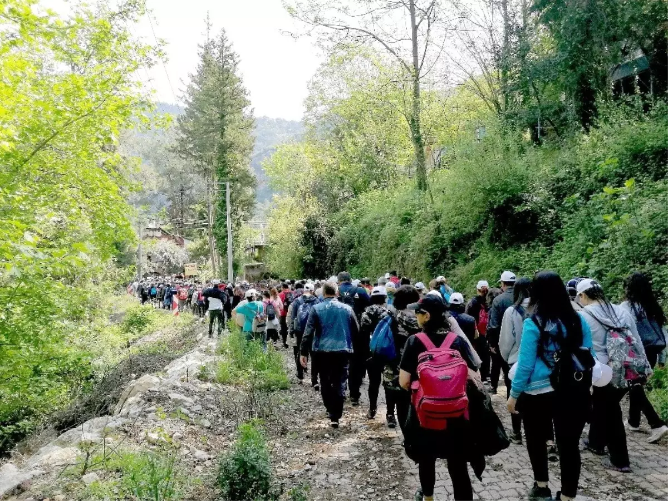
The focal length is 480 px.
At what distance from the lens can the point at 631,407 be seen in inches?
233

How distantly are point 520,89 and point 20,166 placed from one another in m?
15.8

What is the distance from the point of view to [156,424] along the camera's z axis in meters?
6.32

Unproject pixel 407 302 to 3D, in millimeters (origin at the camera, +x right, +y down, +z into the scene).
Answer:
(887, 626, 5766)

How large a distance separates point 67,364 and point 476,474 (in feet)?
39.0

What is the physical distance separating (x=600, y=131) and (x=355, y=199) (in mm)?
15116

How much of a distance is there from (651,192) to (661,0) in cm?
702

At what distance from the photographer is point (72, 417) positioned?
1020 cm

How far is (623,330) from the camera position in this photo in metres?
4.78

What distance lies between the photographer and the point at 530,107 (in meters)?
17.2

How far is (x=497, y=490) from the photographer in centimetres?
449

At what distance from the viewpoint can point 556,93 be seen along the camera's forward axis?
56.2 ft

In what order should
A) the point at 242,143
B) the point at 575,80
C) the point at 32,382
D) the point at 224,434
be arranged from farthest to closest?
the point at 242,143, the point at 575,80, the point at 32,382, the point at 224,434

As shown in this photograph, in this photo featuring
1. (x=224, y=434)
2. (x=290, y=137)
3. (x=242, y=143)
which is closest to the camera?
(x=224, y=434)

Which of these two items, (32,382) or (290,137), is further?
(290,137)

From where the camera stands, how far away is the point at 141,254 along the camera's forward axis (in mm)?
51812

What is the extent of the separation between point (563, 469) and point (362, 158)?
2453 cm

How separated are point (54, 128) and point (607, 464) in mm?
10030

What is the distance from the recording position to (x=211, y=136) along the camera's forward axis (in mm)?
40344

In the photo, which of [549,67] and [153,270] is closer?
[549,67]

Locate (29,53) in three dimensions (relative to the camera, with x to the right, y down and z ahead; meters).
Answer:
(-6.15, -3.98, 9.70)

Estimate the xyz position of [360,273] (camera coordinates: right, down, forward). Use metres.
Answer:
(1.24, 1.05, 22.41)

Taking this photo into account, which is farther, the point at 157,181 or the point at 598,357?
the point at 157,181
